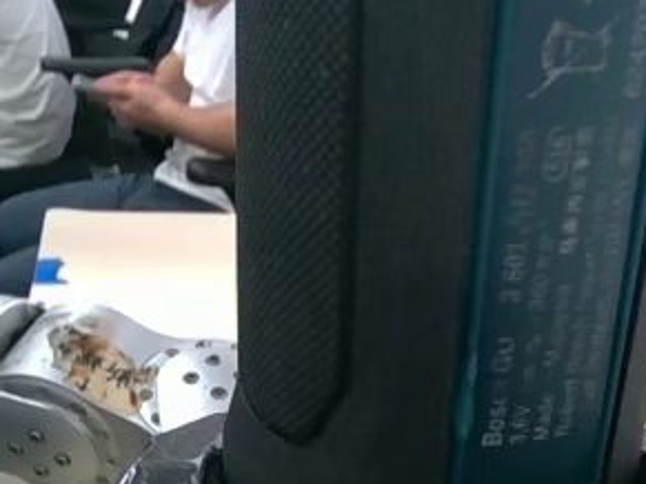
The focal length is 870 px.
1. Give me the depth of point 267,405. Round it.
Roughly 3 inches.
2. Estimate the distance that separates point 267,405 and point 564,422. Round it.
Roughly 1 inch.
3. Could you work out the distance between point 631,447 and point 538,136? Round it.
Roughly 1 inch.
4. Tell me if point 631,447 is beyond 3.8 inches from the camera. Yes or no?
No.
5. What distance separates point 616,83 from the camera? Round it.
Roughly 2 inches.
6. What's the z-distance of point 538,136 from the camera? Round it.
Roughly 2 inches.
